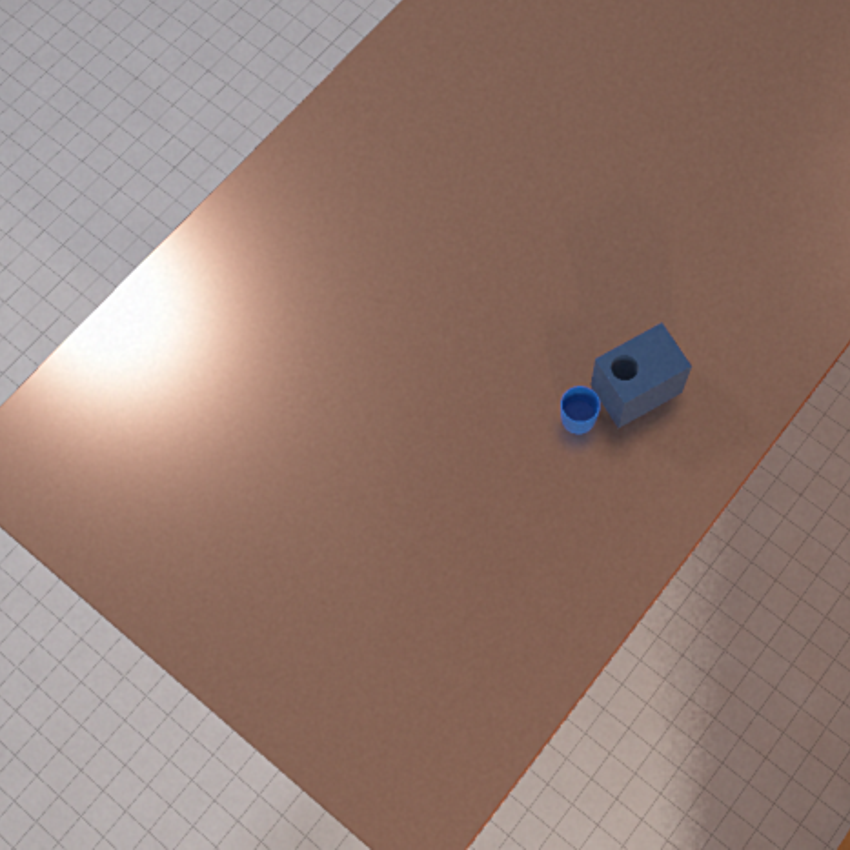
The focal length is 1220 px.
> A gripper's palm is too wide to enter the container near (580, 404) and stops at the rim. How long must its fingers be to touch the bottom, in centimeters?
3.1
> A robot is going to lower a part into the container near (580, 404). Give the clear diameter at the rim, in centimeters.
3.2
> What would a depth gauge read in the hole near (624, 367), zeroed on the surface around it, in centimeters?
3.5
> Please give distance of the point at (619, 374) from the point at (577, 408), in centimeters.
5.0
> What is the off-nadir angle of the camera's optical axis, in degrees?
20
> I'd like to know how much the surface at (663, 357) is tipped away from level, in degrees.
0
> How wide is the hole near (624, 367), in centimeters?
2.4
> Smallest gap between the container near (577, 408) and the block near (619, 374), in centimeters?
0.9
